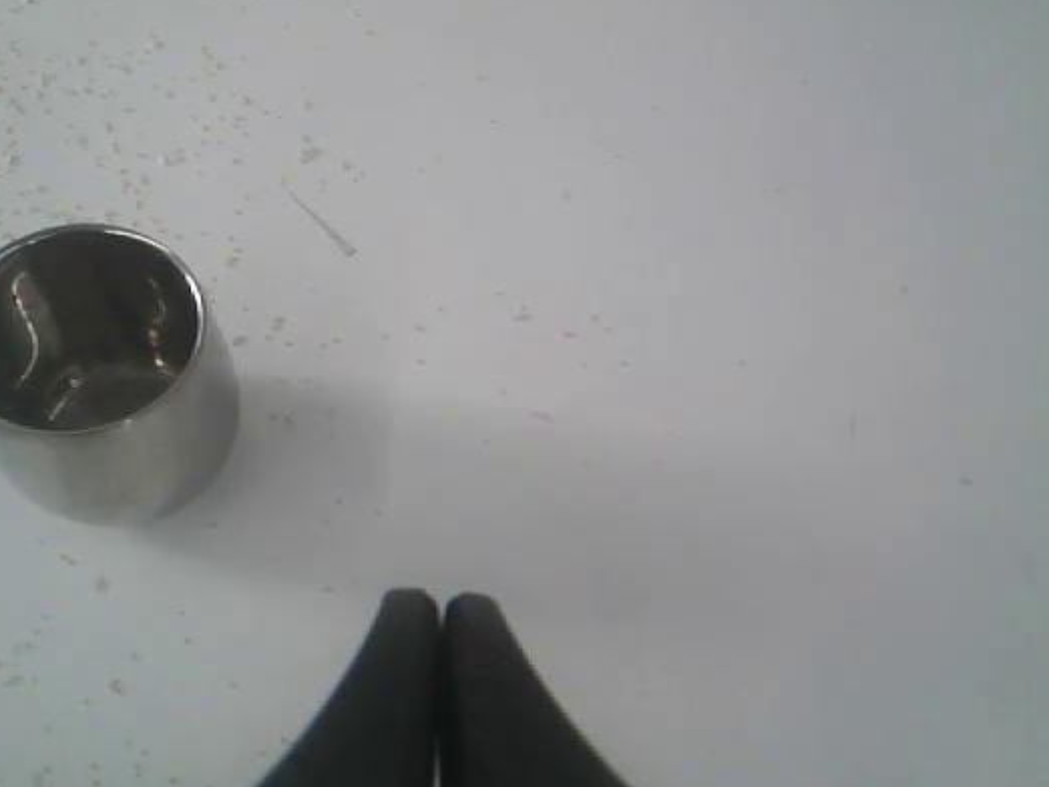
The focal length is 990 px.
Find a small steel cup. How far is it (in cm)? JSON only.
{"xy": [85, 350], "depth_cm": 34.8}
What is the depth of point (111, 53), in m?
0.46
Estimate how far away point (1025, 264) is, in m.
0.43
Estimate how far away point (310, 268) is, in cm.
40.8
